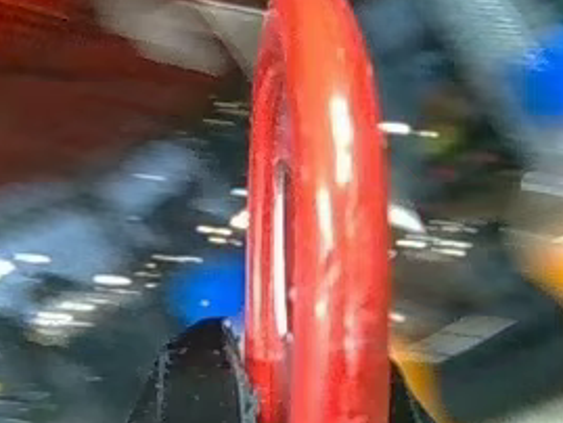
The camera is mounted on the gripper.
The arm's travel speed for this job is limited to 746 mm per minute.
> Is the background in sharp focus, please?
No, the background is blurred.
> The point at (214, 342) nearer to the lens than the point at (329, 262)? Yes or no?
no
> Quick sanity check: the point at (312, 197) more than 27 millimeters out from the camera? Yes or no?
yes
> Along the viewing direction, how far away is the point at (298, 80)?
62 millimeters
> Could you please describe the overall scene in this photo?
A glossy red, rounded object stands upright in the centre, with dark gripper parts on either side of its lower end. The background is heavily blurred, with bright streaks of light, patches of blue and orange, and a dark red area at the upper left.
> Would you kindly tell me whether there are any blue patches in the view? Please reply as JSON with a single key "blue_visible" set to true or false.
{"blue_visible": true}
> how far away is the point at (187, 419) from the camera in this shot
71 millimeters
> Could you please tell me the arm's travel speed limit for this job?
The travel speed limit is 746 mm per minute.
